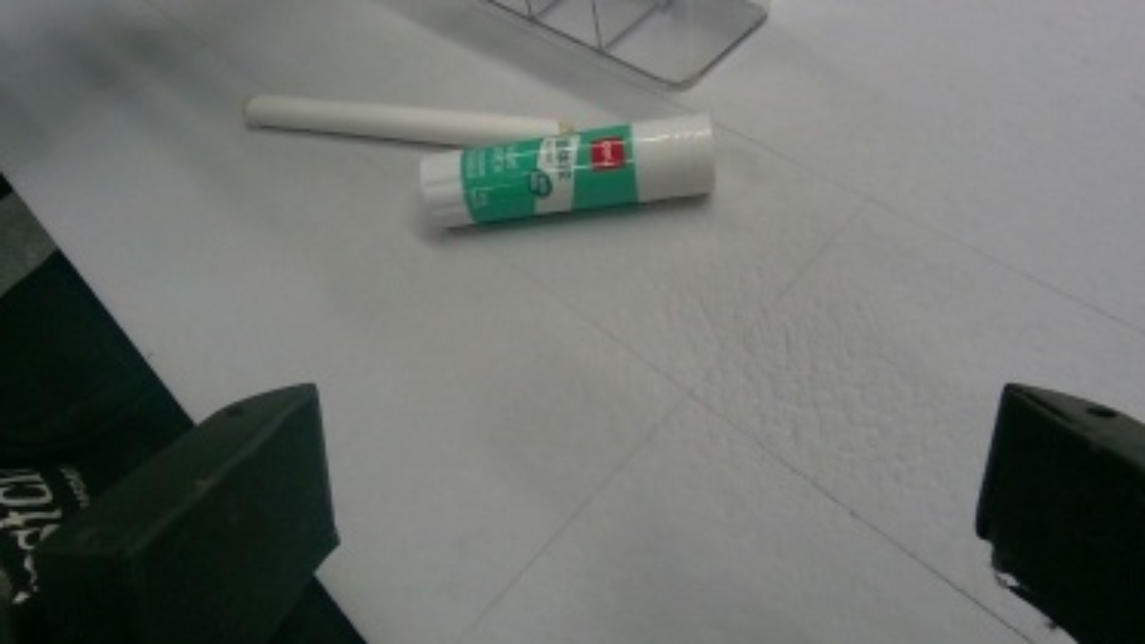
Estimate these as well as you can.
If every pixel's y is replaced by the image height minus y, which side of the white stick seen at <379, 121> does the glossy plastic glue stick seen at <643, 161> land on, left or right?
right
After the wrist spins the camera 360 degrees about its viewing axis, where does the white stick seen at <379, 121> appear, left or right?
left
